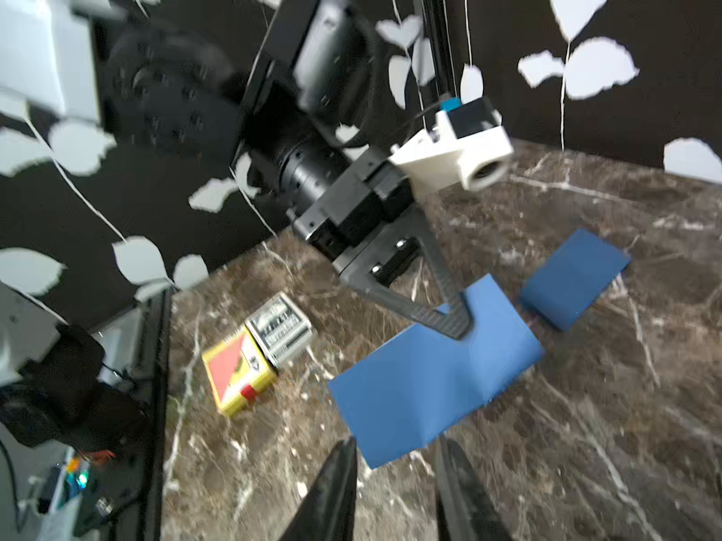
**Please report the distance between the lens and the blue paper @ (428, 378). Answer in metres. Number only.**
0.178

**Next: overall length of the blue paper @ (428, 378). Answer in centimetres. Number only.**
11.6

